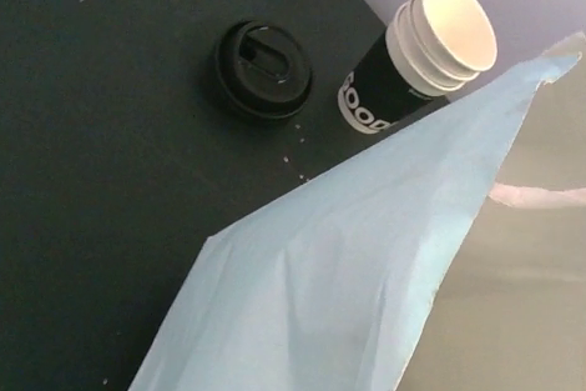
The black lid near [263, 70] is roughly 8.0 cm across.
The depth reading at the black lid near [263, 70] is 40.5 cm.
